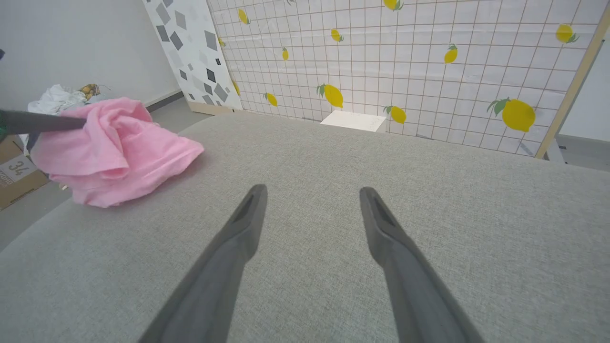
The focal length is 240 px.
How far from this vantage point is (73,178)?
0.260m

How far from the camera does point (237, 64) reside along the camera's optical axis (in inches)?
41.26

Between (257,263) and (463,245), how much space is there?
17.0 cm

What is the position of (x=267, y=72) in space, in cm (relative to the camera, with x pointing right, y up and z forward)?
(-15.0, 41.4, 97.9)

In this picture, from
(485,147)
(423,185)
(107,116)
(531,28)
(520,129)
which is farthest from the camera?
(485,147)

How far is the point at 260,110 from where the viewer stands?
114.5cm

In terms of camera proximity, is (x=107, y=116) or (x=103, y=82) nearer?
(x=107, y=116)

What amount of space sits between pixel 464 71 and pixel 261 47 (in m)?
0.703

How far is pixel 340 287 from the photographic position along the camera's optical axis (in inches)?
6.91

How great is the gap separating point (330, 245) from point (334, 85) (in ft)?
2.433

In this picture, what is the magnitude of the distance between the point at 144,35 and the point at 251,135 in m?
1.690

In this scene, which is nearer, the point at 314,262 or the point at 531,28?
the point at 314,262

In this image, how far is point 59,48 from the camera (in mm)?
1208

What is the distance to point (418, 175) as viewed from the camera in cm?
25.7

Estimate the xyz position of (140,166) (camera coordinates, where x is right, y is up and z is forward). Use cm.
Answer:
(-20.4, 0.6, 29.1)

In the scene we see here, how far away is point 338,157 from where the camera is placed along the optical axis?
1.003 feet

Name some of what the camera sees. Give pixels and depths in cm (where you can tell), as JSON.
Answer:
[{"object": "lemon-patterned grid panel", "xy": [429, 56], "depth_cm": 62.8}, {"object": "cardboard box", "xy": [16, 174]}, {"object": "garment", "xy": [114, 148], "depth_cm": 26.1}]

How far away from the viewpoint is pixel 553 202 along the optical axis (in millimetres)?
204
